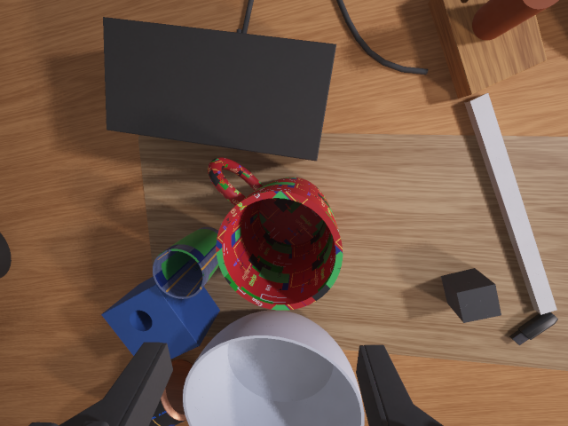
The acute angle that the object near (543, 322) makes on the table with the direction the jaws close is 49°.
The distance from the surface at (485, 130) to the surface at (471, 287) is 14.6 cm.
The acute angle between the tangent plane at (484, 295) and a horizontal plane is 0°.
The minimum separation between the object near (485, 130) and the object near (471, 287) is 4.0 cm.
